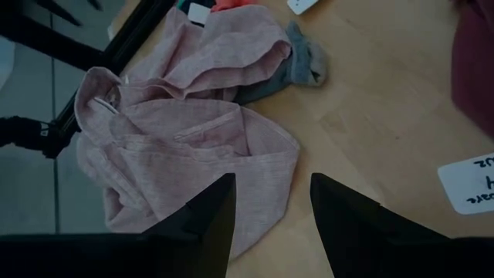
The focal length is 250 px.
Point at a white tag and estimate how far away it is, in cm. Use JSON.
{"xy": [471, 181], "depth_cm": 17.2}
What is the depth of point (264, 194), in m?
0.238
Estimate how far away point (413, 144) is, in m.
0.197
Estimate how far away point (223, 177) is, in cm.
9.9
